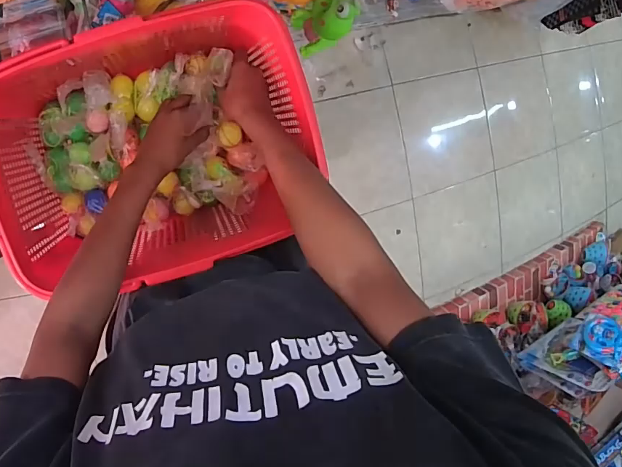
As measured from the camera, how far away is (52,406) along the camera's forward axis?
0.268 meters

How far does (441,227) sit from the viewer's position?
1622 mm

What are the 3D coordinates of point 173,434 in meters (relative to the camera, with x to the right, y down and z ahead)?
(-0.073, 0.121, 0.236)

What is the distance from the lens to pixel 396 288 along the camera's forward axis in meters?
0.371

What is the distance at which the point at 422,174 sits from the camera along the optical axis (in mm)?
1526

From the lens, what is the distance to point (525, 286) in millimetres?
1739

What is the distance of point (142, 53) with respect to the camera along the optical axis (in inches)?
23.32

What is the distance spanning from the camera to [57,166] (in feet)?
1.910

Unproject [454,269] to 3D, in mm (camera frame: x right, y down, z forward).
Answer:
(563, 153, 1684)

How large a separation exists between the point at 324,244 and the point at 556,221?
1767 millimetres

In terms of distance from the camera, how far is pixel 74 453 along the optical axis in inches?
8.79

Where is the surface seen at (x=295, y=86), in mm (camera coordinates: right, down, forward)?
(-15, -167, 495)

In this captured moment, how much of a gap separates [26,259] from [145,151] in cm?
20.5

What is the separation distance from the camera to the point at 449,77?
5.052 feet

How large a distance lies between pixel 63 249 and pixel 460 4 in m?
1.111
